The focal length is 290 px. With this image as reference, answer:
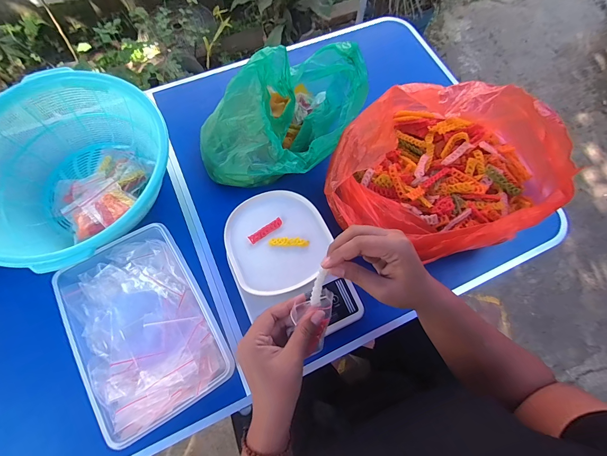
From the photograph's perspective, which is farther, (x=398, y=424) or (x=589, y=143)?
(x=589, y=143)

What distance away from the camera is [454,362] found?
13.86 inches

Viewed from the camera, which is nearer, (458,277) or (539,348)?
(458,277)

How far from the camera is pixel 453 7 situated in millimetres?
1748

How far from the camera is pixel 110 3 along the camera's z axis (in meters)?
1.443

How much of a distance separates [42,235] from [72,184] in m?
0.097

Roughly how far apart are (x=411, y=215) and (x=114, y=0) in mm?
1833

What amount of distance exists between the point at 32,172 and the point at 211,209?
310mm

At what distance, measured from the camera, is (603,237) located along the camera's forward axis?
3.870 ft

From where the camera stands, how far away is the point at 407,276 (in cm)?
30.0

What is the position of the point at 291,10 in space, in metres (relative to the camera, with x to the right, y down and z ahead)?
(-0.053, -0.960, 1.304)

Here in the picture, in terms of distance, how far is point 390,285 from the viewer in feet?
0.990

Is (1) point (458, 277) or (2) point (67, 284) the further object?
(1) point (458, 277)

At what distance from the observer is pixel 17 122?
1.552ft

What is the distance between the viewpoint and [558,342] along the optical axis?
1.063 meters

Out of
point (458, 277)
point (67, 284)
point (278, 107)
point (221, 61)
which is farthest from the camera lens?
point (221, 61)

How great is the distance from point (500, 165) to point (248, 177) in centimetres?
40.3

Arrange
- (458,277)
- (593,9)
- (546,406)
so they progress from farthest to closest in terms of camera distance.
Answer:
(593,9) > (458,277) > (546,406)

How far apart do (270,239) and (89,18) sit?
5.866ft

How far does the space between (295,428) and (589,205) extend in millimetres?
1533

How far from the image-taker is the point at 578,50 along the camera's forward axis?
5.177ft

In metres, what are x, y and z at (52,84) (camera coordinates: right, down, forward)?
(-0.402, -0.229, 0.471)

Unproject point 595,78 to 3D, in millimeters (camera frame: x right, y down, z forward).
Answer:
(1511, -775, 1527)
